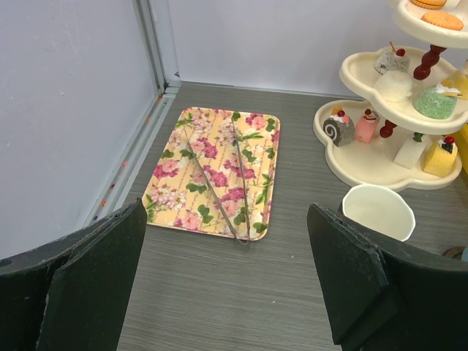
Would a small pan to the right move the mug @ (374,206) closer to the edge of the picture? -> no
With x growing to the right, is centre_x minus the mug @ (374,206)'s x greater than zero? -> no
